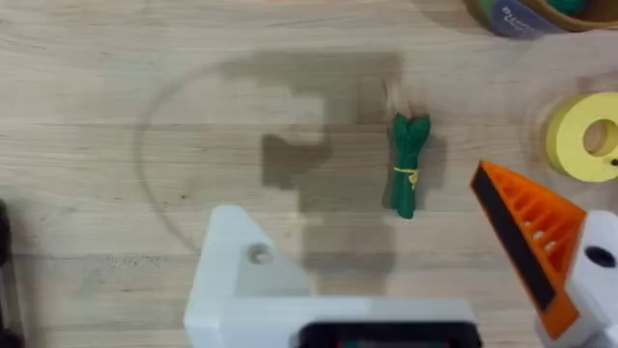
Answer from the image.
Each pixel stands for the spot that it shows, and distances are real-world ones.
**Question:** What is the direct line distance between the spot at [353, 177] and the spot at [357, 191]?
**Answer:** 1.6 cm

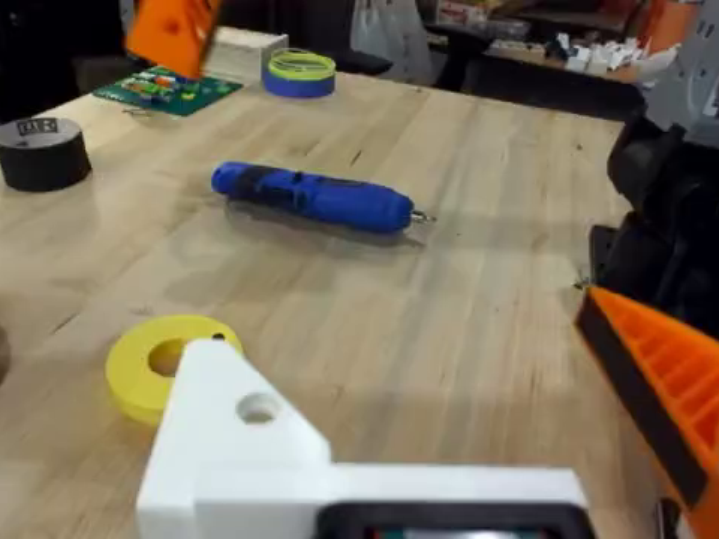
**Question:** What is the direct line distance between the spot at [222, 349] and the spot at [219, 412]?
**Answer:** 2.4 cm

